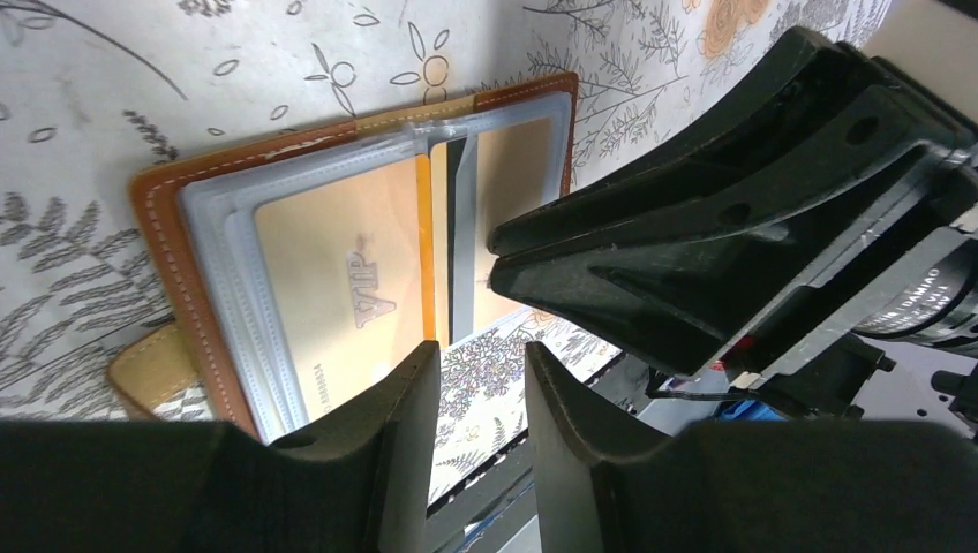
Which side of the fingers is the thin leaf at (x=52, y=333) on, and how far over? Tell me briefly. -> I'd say 9.7 centimeters left.
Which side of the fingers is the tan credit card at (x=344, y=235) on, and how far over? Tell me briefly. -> I'd say 3.9 centimeters left.
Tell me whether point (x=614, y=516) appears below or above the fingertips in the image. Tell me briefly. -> In the image, point (x=614, y=516) is below the fingertips.
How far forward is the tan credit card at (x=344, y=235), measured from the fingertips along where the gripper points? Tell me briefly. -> That'd be 1.6 centimeters.
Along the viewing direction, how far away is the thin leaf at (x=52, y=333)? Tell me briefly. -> Roughly 11.1 centimeters.
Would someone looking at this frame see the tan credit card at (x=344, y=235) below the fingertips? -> No.
